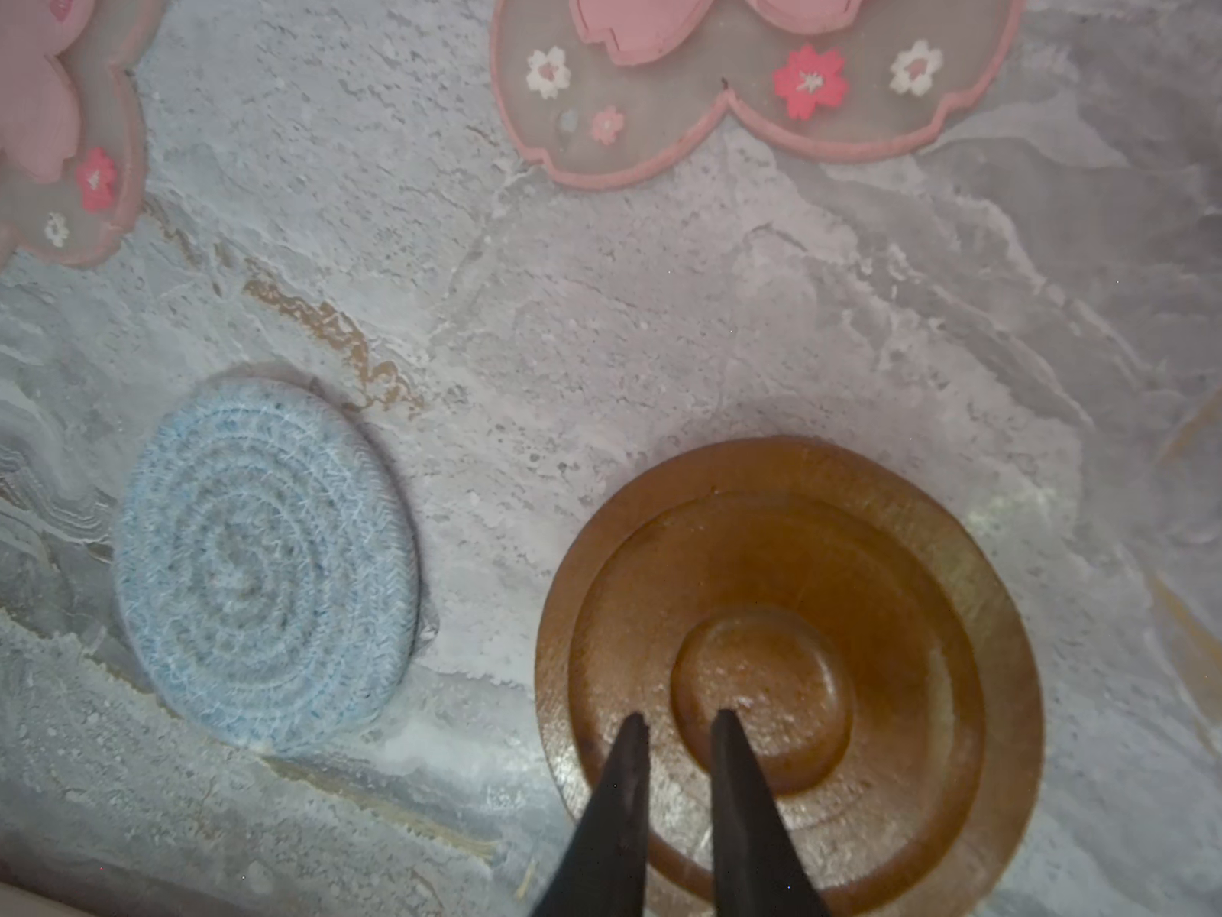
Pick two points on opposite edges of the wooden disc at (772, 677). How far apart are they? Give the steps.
Real size ~ 10.8 cm
Edges: (536, 677), (1037, 677)
Size in pixels = 1037 - 536 = 501 px
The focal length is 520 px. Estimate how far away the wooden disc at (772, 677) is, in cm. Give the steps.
Distance = focal length * real size / size in pixels = 520 * 10.8 / 501 = 11.2 cm
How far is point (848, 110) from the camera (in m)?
0.112
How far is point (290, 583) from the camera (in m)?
0.148
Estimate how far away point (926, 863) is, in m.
0.108
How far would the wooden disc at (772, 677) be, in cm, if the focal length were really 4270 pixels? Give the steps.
Distance = focal length * real size / size in pixels = 4270 * 10.8 / 501 = 92.0 cm
